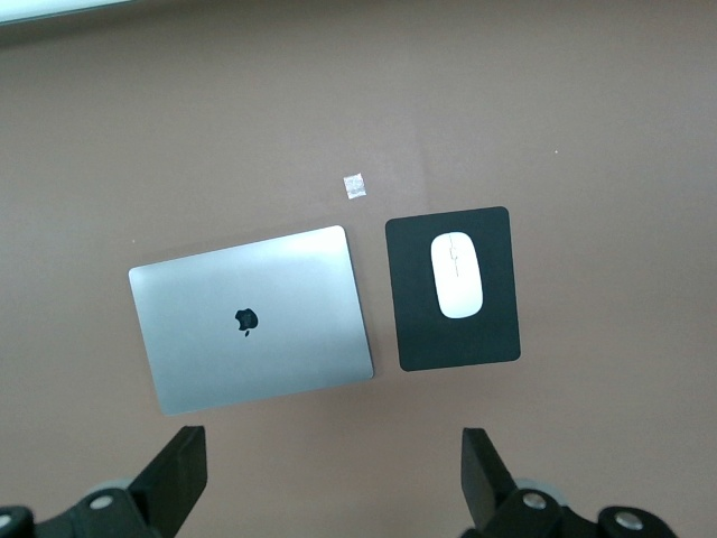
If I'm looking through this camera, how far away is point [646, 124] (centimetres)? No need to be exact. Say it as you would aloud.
Fifty-five centimetres
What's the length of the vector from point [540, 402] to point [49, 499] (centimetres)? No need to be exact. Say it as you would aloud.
Seventy-two centimetres
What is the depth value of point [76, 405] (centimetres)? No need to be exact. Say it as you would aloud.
Sixty-two centimetres
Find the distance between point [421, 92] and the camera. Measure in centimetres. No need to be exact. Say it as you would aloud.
Fifty-six centimetres
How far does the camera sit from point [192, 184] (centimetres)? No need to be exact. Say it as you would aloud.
Fifty-nine centimetres
